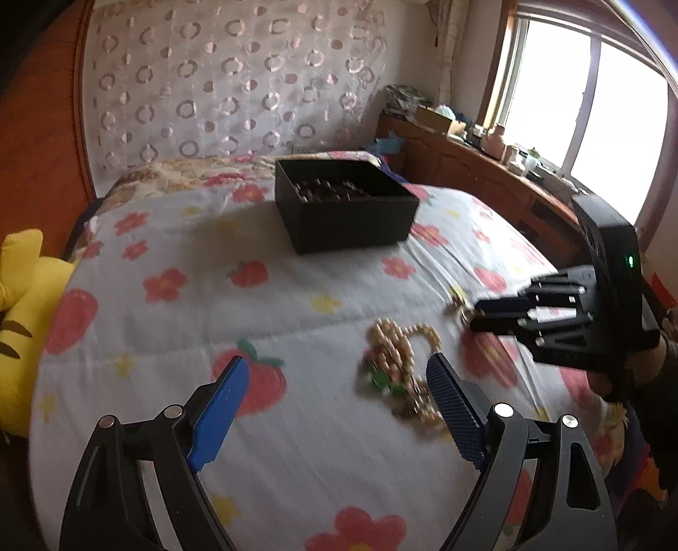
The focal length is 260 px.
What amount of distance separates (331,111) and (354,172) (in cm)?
189.9

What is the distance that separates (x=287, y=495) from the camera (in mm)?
104

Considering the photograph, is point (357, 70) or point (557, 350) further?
point (357, 70)

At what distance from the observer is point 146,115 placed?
115.6cm

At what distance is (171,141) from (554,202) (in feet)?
8.089

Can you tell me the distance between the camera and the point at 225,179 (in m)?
0.973

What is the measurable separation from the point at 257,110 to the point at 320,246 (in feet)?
6.298

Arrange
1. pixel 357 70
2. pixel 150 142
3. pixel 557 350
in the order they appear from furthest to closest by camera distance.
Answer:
pixel 357 70, pixel 150 142, pixel 557 350

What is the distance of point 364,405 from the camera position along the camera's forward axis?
0.494 ft

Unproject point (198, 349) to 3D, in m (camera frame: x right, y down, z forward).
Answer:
(-0.096, 0.042, 0.157)

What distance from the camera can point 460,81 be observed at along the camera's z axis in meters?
1.458

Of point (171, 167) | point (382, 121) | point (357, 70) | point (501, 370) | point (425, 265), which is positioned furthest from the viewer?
point (382, 121)

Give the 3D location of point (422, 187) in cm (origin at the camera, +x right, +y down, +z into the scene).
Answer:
(16.1, -19.3, 45.3)

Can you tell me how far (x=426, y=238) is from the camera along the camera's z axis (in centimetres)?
30.9

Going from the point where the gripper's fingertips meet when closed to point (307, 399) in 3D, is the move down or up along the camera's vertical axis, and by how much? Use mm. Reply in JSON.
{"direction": "down", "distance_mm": 32}

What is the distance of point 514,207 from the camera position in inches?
44.66

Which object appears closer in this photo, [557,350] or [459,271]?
[557,350]

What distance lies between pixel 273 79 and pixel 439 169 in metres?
1.377

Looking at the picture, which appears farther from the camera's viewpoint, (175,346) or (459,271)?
(459,271)

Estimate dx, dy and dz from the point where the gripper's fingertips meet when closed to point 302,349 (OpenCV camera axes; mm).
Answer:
(-24, 7, 43)

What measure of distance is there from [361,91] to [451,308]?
2190 mm

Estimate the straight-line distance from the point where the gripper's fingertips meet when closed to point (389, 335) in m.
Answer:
0.072

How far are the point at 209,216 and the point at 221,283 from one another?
121 millimetres

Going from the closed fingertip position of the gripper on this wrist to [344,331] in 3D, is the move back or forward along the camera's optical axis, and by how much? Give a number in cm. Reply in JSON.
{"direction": "forward", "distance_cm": 6.0}

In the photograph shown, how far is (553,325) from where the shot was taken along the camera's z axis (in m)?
0.145

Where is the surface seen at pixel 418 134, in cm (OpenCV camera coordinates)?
(59.1, -114.7, 162.5)

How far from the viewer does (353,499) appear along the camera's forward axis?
0.350 feet
